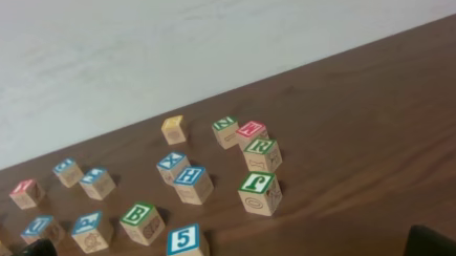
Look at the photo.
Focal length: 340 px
Operator: An arm moving in from the image's right side grabs the first object it reaches horizontally. Which is it, the block at x=188, y=251 or the cube at x=260, y=192?
A: the cube B: the block
Robot: A
Operator: Seen from the camera, is the motion right or left when the hand shifts sideways from where the cube at x=260, y=192 is to where the block at x=188, y=251 is?
A: left B: right
Robot: A
